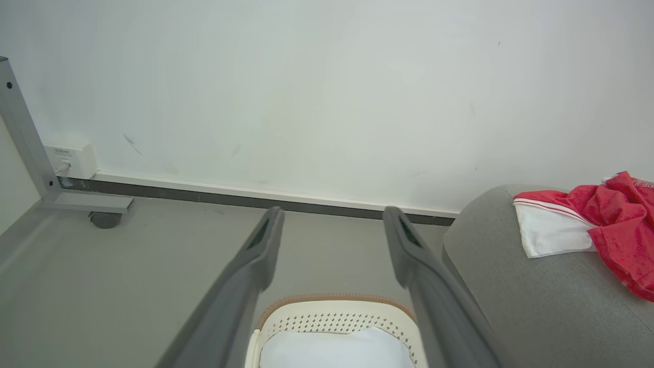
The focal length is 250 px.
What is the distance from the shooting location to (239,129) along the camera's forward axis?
0.665 meters

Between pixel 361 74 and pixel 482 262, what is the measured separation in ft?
1.757

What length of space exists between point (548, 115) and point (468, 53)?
1.187 ft

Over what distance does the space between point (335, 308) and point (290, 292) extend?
0.570ft

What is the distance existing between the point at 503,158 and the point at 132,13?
3.530ft

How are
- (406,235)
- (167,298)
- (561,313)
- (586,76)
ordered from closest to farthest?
(406,235), (561,313), (167,298), (586,76)

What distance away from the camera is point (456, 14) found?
55.7 cm

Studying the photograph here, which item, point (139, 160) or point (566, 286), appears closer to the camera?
point (566, 286)

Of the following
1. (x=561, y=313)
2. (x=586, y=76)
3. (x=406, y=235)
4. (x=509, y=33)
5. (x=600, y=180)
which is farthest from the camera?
(x=600, y=180)

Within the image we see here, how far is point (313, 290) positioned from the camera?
0.620 meters

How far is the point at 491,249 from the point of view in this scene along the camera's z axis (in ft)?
1.798

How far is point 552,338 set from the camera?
1.329 ft

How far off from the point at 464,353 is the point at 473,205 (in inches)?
26.50

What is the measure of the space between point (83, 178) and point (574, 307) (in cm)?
112.8

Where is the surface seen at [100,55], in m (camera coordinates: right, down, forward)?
(-0.509, -0.314, 0.527)

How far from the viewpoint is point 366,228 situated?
2.826 ft

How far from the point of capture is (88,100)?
578 millimetres

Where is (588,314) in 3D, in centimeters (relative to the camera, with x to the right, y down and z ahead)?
(41.1, 18.7, 36.9)

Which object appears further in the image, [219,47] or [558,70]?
[558,70]

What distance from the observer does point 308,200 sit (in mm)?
820

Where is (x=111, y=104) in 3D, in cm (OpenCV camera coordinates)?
(-53.3, -22.6, 58.9)

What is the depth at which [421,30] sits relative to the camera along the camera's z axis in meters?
0.572

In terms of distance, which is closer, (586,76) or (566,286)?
(566,286)
